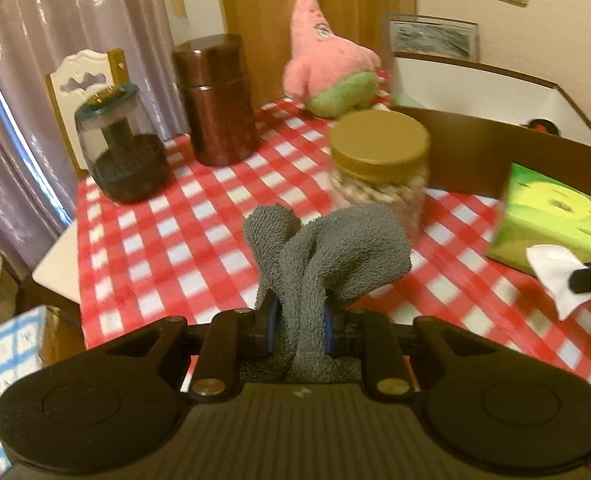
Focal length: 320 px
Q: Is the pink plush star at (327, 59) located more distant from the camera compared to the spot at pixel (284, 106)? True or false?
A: false
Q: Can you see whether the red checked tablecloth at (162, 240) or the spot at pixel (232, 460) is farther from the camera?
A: the red checked tablecloth at (162, 240)
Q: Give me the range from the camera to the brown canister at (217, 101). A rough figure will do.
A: 41 centimeters
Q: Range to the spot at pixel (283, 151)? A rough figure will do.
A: 49 centimeters
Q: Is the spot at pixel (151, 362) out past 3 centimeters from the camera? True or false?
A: true
